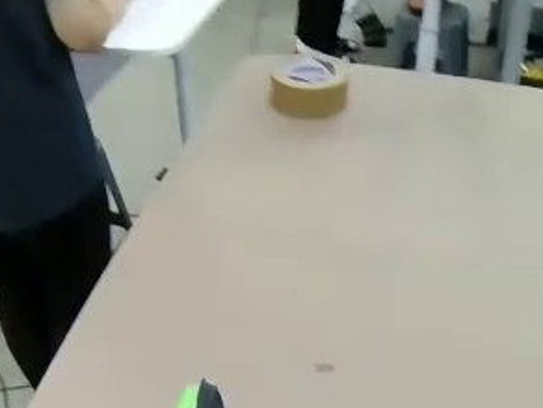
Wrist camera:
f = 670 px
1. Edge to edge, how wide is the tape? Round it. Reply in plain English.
Roughly 10 centimeters.
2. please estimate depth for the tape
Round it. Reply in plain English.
Somewhere near 88 centimeters.
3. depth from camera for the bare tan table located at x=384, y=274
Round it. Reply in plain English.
Estimated at 68 centimeters.
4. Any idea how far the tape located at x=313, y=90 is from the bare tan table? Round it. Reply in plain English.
Roughly 31 centimeters in a straight line.
